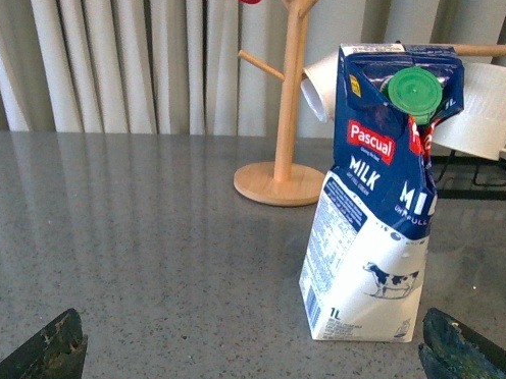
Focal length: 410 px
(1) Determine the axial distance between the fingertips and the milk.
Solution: The axial distance from the jaws to the milk is 15 cm.
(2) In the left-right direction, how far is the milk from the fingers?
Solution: Lining my fingers up with the milk takes a sideways move of 9 cm to the right.
